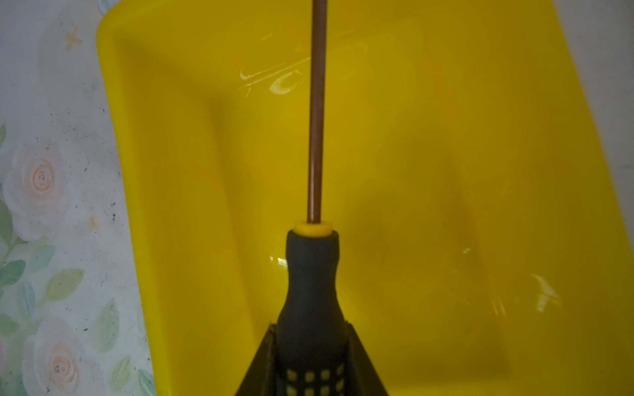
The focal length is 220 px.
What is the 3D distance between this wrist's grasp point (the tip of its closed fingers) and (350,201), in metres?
0.085

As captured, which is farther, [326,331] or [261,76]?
[261,76]

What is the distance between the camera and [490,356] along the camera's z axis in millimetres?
132

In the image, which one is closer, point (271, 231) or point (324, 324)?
point (324, 324)

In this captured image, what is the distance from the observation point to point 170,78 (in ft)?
0.450

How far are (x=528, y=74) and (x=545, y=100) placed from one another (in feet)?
0.036

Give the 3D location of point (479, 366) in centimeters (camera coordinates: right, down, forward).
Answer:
(10.2, 9.0, 13.4)

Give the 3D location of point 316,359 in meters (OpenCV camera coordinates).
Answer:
(0.002, 0.041, 0.065)

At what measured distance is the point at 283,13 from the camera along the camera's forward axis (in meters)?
0.120

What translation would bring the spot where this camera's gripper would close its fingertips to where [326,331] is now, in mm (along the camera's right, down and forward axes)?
(6, -15, -27)

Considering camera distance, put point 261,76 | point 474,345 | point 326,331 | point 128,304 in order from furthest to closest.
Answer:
point 128,304 → point 261,76 → point 474,345 → point 326,331

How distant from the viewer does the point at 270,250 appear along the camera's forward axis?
6.52 inches

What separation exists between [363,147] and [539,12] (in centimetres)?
9.0

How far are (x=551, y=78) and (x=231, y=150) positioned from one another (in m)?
0.173

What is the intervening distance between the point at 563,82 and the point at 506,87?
19 mm

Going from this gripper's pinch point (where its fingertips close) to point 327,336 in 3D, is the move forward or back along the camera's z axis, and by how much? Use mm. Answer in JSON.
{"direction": "back", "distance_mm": 28}

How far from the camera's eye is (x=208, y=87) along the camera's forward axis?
0.157m

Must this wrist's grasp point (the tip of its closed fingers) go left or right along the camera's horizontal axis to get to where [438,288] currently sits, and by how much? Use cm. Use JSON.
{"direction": "right", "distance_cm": 8.2}

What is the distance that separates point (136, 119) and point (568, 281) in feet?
0.647

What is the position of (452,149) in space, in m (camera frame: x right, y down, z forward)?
(0.087, -0.033, 0.136)

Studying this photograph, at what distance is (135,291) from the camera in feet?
0.663

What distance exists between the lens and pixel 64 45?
0.227 metres

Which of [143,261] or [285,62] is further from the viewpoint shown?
[285,62]

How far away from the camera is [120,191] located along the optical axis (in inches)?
8.17

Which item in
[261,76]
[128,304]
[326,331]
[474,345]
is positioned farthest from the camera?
[128,304]

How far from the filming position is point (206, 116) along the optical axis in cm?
16.6

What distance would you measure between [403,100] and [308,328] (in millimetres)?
141
